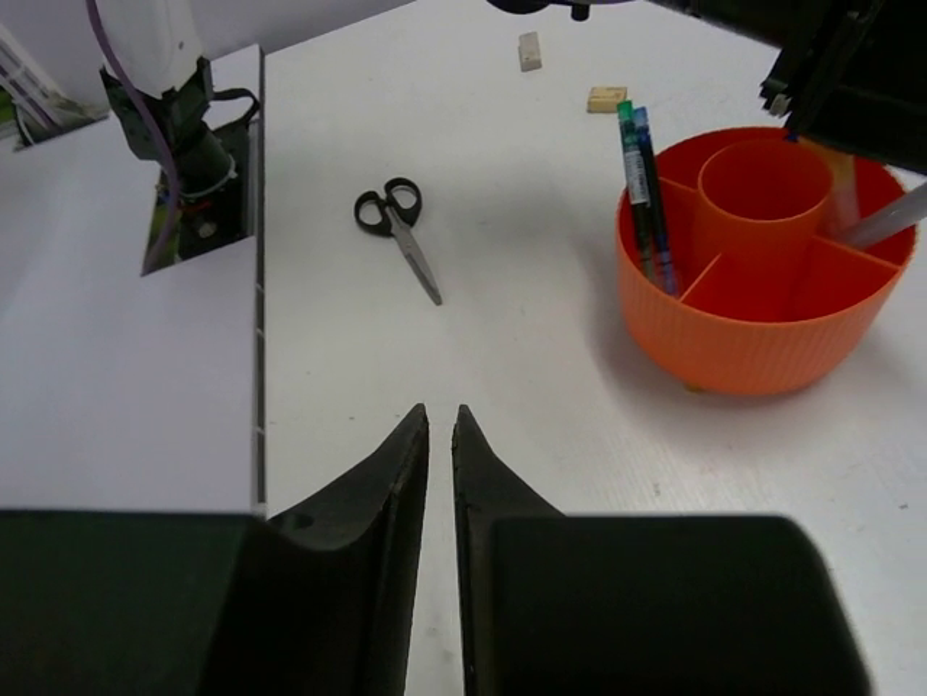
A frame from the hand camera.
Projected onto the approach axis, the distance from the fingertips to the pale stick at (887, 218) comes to 14.7cm.
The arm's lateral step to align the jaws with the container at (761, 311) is 17.8cm to the right.
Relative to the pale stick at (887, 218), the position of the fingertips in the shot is lower.
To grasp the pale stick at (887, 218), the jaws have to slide right.
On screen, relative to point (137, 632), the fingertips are higher.
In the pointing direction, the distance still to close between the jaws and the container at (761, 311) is 14.8cm.
